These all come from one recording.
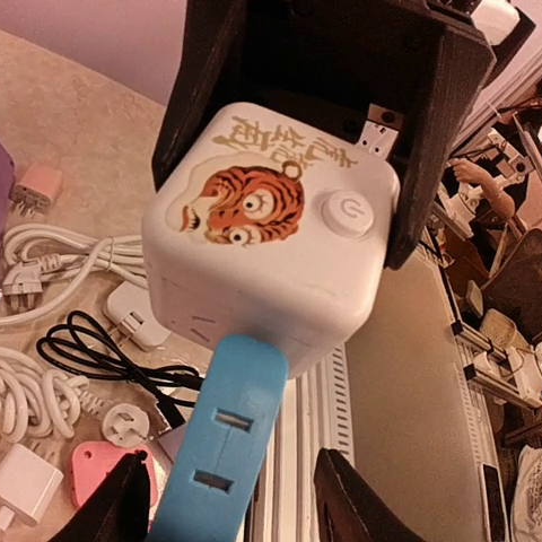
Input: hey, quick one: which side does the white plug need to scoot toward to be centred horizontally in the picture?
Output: Right
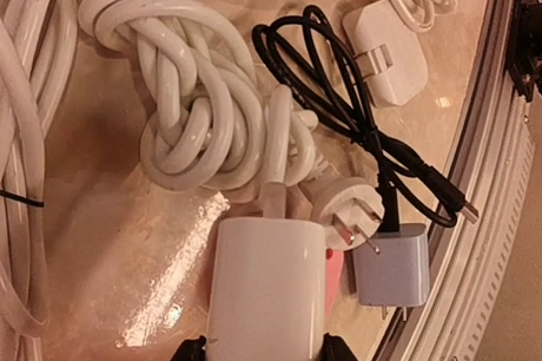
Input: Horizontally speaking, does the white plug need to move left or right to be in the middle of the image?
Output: Left
